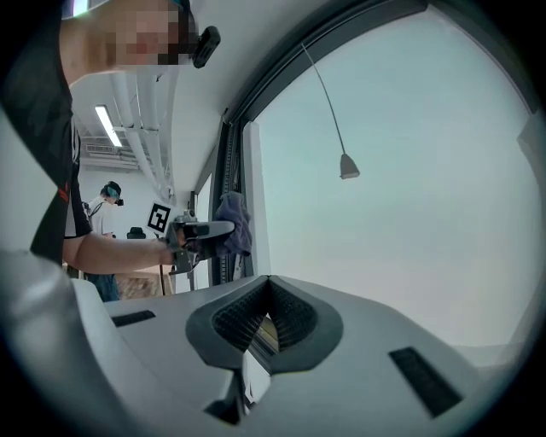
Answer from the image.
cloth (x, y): (238, 223)
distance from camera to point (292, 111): 0.34 m.
